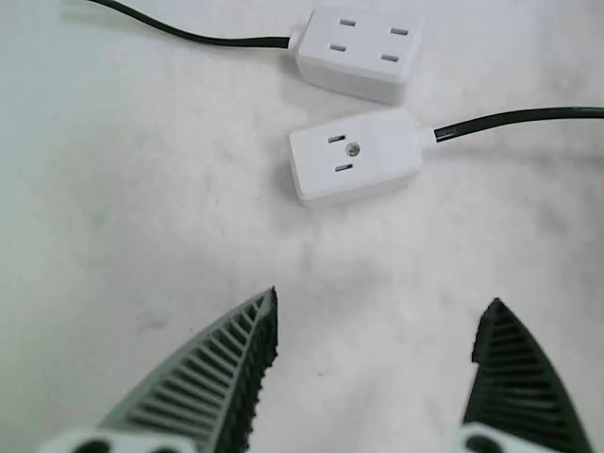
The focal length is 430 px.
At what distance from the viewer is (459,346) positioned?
0.487 feet

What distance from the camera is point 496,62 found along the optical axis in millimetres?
159

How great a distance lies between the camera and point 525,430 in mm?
79

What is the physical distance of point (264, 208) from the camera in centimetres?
16.6

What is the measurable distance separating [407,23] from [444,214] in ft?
0.234

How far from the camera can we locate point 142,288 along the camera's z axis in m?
0.169

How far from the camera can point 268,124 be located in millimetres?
171

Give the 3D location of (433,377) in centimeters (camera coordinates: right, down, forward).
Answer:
(4.9, 5.4, 14.8)

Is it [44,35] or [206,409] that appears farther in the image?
[44,35]

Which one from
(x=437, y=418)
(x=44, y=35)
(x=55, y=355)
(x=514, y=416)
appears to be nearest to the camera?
(x=514, y=416)

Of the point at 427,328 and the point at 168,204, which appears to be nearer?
the point at 427,328

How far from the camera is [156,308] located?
0.167 meters

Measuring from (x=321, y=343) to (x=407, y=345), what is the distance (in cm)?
3.0

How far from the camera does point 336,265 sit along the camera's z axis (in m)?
0.159

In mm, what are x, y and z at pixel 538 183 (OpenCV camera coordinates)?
(87, -13, 152)

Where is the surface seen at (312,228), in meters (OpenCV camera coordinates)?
(0.008, 0.003, 0.162)

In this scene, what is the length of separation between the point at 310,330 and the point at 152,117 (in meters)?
0.108

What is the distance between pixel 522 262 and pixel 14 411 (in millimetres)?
200

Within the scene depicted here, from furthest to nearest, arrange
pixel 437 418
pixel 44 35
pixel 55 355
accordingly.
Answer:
pixel 44 35 > pixel 55 355 > pixel 437 418

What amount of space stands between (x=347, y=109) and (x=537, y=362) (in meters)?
0.110

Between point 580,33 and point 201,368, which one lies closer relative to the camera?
point 201,368

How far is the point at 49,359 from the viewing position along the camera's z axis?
0.171 m

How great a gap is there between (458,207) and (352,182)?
1.56 inches
